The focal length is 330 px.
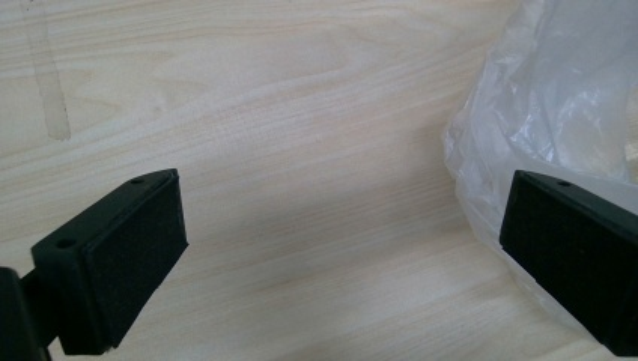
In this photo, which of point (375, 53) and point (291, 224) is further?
point (375, 53)

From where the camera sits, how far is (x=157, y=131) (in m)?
0.155

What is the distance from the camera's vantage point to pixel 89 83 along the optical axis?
0.510 ft

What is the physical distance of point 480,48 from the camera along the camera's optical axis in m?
0.184

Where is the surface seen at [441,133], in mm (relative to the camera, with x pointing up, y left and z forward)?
(25, -64, 170)

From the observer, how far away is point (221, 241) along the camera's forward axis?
148 mm

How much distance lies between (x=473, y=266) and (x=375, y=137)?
79 mm

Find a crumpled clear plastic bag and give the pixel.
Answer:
[557, 106]

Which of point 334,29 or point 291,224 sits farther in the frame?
point 334,29

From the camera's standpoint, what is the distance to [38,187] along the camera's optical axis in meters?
0.144

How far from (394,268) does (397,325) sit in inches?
1.00

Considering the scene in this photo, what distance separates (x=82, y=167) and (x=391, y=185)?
0.145 metres

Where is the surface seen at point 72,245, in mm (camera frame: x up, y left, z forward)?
(-11, 43, 56)

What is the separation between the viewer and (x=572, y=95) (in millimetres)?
172

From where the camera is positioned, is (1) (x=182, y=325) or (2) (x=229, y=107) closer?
(1) (x=182, y=325)

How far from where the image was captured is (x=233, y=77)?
0.539 feet

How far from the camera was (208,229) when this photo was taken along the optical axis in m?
0.149
